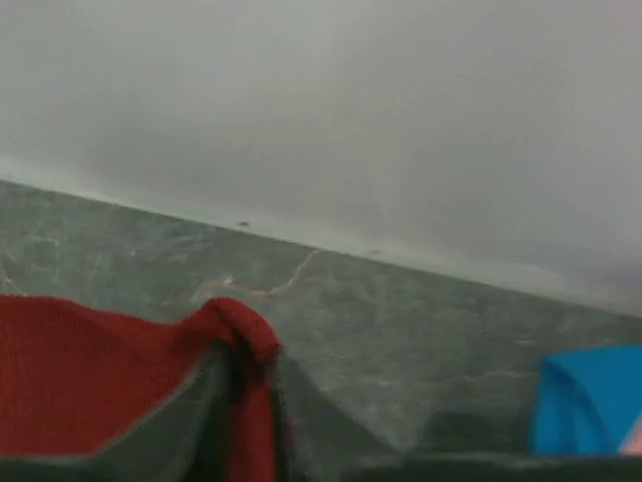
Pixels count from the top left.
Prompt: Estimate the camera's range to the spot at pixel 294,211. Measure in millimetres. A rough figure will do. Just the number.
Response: 447

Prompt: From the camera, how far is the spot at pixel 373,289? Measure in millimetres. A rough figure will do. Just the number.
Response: 453

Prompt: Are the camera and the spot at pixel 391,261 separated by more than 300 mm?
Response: Yes

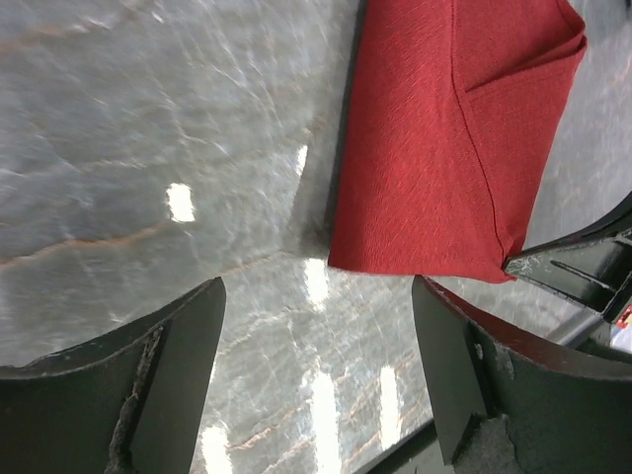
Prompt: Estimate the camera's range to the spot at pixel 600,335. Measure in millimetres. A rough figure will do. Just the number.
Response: 510

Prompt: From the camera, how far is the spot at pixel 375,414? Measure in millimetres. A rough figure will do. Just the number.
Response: 263

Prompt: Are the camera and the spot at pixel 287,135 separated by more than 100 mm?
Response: Yes

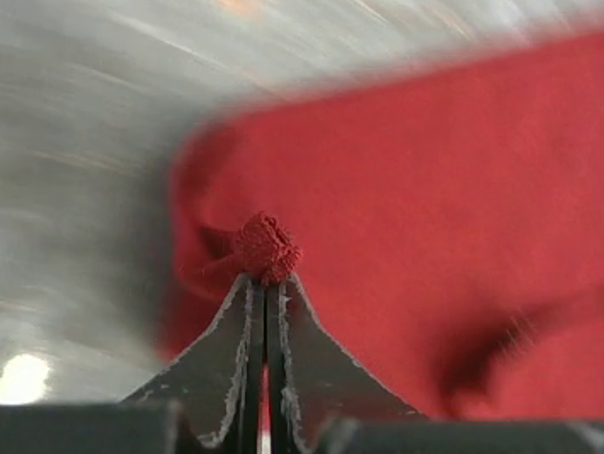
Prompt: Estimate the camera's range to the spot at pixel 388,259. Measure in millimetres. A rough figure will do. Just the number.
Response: 267

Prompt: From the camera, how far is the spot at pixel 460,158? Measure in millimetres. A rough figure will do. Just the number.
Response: 291

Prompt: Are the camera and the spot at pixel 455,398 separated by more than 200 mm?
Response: Yes

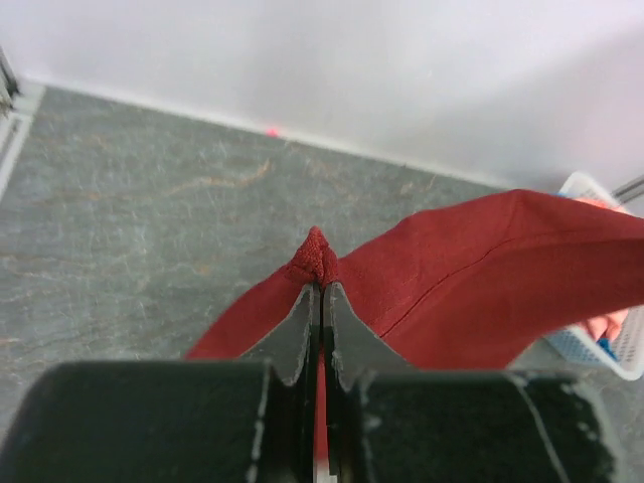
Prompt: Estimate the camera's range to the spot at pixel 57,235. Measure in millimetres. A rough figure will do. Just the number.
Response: 506

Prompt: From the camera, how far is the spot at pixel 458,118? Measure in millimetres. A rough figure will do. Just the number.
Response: 682

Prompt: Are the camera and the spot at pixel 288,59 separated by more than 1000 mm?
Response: No

